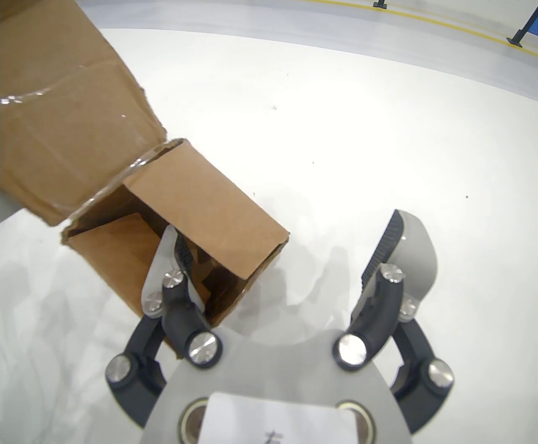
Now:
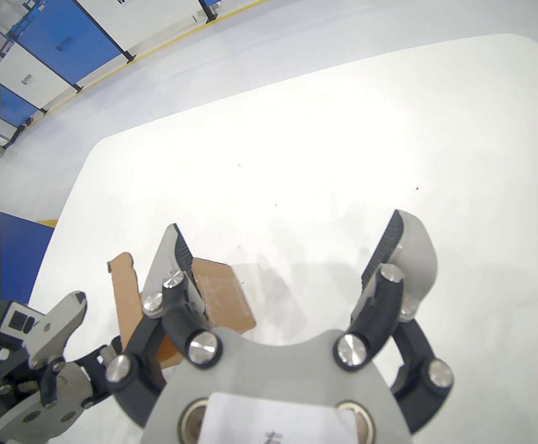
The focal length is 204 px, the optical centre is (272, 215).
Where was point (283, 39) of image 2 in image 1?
[312, 42]
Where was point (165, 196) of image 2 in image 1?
[165, 108]
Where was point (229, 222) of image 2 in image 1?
[248, 163]
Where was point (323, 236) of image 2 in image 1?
[365, 212]
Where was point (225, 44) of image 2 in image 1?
[255, 19]
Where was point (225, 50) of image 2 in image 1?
[253, 25]
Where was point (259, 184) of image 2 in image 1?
[297, 135]
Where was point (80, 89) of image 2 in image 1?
out of view
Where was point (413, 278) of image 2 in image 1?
on the gripper
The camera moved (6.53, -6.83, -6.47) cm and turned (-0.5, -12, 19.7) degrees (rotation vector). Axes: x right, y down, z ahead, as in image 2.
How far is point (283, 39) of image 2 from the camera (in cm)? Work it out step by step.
Same point in image 1: (312, 42)
Lens distortion: too large to triangulate
Estimated depth ~ 164.7 cm
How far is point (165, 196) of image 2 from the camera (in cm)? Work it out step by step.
Same point in image 1: (165, 108)
Lens distortion: small
Corrected for the turn = (165, 108) rotated by (0.5, 12, -19.7) degrees = (187, 148)
Shift in y = 148 - 196 = -48 px
Pixels from centre = 148 - 215 = -67 px
Depth = (focal length * move down - pixels from centre * move ahead) / shift = (204 * (-6.83) - (-67) * (-6.47)) / (-48) = (-1393.32 - 433.49) / (-48) = -1826.81 / (-48) = 38.1 cm
